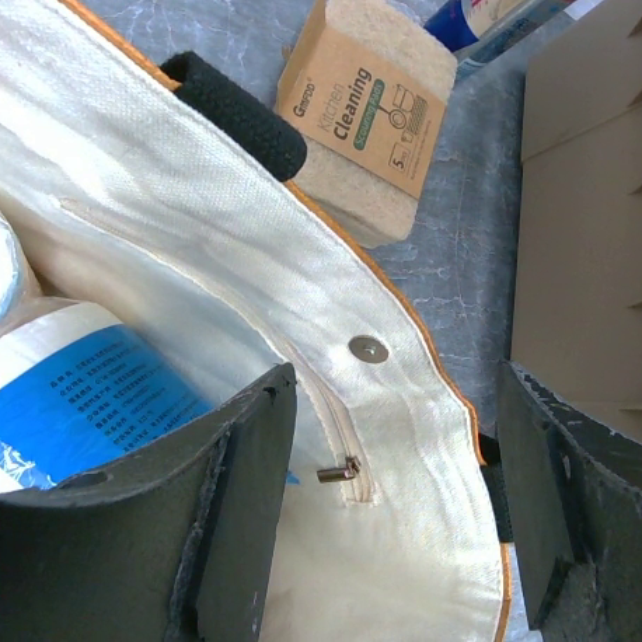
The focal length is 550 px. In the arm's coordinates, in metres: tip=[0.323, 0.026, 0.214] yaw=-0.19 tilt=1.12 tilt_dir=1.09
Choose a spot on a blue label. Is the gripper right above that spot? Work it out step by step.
Blue label: at (103, 397)
Going straight down, the gripper lands at: (215, 393)
Error right in the image ≈ -0.065 m
Error up in the image ≈ -0.004 m
Image right, in the arm's axes = (cos(yaw), sin(yaw)) = (cos(-0.19), sin(-0.19)) = (0.982, -0.189)
Image up, in the arm's axes = (-sin(yaw), cos(yaw)) = (0.189, 0.982)
Move = error right * image right + error up * image up = -0.065 * (0.982, -0.189) + (-0.004) * (0.189, 0.982) = (-0.065, 0.008) m
Goal = tip + move = (0.323, 0.026) + (-0.065, 0.008) = (0.258, 0.034) m
Distance to move = sqrt((-0.065)^2 + 0.008^2) = 0.065 m
Lined up (within 0.02 m)? 0.065 >= 0.02, so no
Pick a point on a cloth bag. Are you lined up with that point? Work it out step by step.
Cloth bag: at (136, 208)
Going straight down, the gripper lands at: (215, 393)
Error right in the image ≈ -0.064 m
Error up in the image ≈ 0.044 m
Image right, in the arm's axes = (cos(yaw), sin(yaw)) = (cos(-0.19), sin(-0.19)) = (0.982, -0.189)
Image up, in the arm's axes = (-sin(yaw), cos(yaw)) = (0.189, 0.982)
Move = error right * image right + error up * image up = -0.064 * (0.982, -0.189) + 0.044 * (0.189, 0.982) = (-0.055, 0.055) m
Goal = tip + move = (0.323, 0.026) + (-0.055, 0.055) = (0.268, 0.081) m
Distance to move = sqrt((-0.055)^2 + 0.055^2) = 0.078 m
Lined up (within 0.02 m)? 0.078 >= 0.02, so no
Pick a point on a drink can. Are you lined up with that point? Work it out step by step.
Drink can: at (501, 4)
Going straight down, the gripper lands at: (215, 393)
Error right in the image ≈ 0.145 m
Error up in the image ≈ 0.252 m
Image right, in the arm's axes = (cos(yaw), sin(yaw)) = (cos(-0.19), sin(-0.19)) = (0.982, -0.189)
Image up, in the arm's axes = (-sin(yaw), cos(yaw)) = (0.189, 0.982)
Move = error right * image right + error up * image up = 0.145 * (0.982, -0.189) + 0.252 * (0.189, 0.982) = (0.190, 0.220) m
Goal = tip + move = (0.323, 0.026) + (0.190, 0.220) = (0.513, 0.246) m
Distance to move = sqrt(0.190^2 + 0.220^2) = 0.291 m
Lined up (within 0.02 m)? 0.291 >= 0.02, so no
